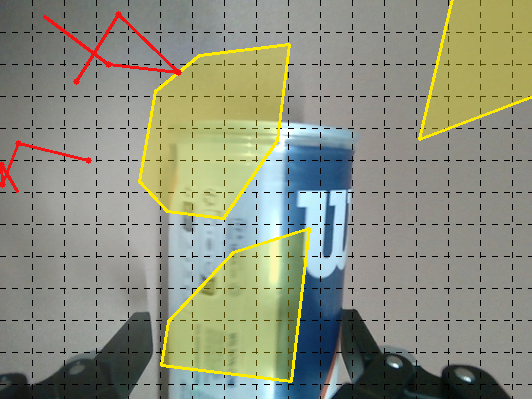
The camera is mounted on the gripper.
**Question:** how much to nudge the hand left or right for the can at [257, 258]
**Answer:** right by 0.007 metres

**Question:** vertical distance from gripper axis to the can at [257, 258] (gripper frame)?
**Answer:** up by 0.044 metres

